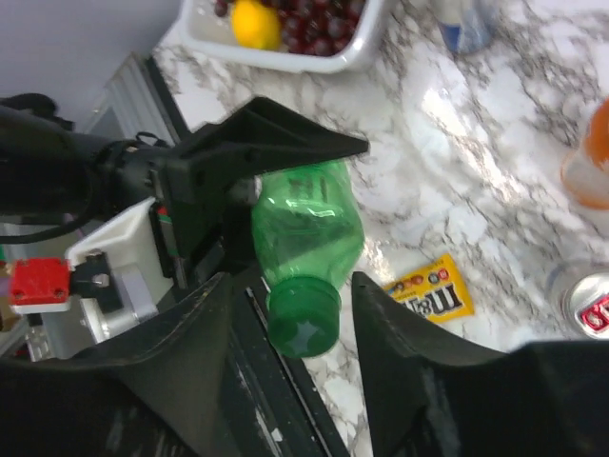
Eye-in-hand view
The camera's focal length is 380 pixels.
If the image were rotated by two quarter turns, would the white fruit basket at pixel (206, 33) sit on the left or right? right
If the image is read out row by row starting from the top, is the dark green cap at pixel (303, 302) reached after the green bottle at pixel (307, 228)? yes
